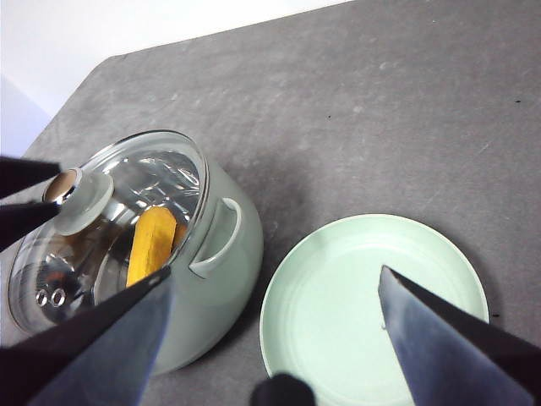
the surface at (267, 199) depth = 0.500 m.
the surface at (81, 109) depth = 0.953 m.
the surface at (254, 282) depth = 0.399 m.
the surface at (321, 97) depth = 0.571 m.
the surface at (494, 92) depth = 0.440 m.
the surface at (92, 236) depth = 0.450 m.
